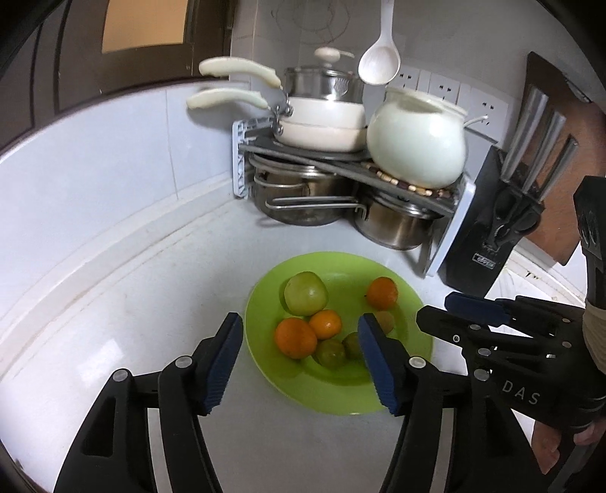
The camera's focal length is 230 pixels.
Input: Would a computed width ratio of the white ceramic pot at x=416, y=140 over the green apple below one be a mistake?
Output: Yes.
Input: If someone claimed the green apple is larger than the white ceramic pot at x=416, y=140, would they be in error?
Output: Yes.
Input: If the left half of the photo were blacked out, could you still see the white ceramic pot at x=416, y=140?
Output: Yes.
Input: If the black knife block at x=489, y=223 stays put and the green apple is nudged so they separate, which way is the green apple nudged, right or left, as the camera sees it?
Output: Left.
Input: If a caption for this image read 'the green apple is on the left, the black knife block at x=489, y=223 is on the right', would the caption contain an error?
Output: No.
